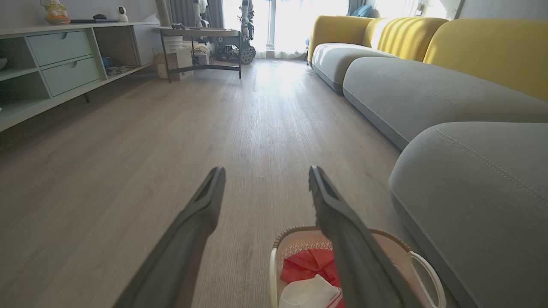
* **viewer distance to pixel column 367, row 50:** 1.85 metres
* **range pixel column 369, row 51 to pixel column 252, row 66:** 1.77 metres
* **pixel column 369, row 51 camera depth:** 1.81 metres
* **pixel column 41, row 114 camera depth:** 1.37 metres
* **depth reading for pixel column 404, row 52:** 1.85 metres
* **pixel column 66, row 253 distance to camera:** 0.55 metres
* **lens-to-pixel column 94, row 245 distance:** 0.58 metres
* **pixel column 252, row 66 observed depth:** 3.10 metres
